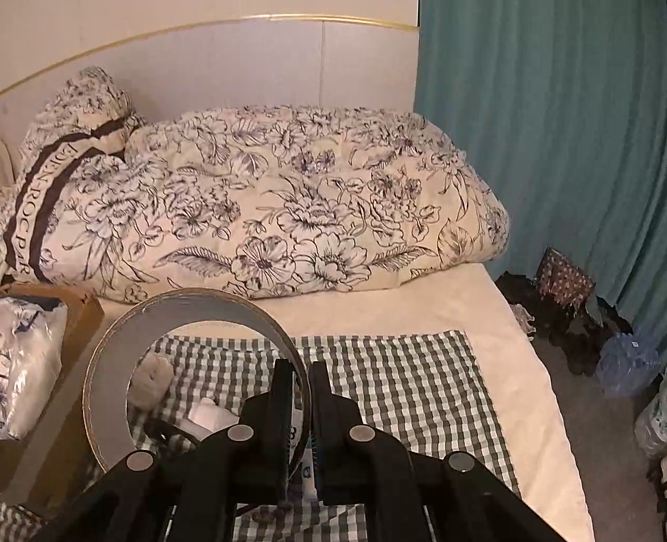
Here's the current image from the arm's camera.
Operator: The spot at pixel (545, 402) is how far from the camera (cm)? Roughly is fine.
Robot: The estimated depth of the spot at pixel (545, 402) from the camera is 38 cm.
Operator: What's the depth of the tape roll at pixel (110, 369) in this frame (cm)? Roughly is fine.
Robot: The tape roll at pixel (110, 369) lies at roughly 11 cm from the camera.
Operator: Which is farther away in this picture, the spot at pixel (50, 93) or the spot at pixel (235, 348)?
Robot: Measured from the camera, the farther of the spot at pixel (50, 93) and the spot at pixel (235, 348) is the spot at pixel (50, 93).
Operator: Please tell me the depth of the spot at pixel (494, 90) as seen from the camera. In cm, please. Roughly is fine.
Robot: Measured from the camera, the spot at pixel (494, 90) is 104 cm away.
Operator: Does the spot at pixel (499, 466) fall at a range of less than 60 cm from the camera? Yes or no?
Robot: yes
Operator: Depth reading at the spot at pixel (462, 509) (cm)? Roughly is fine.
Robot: The spot at pixel (462, 509) sits 5 cm from the camera.
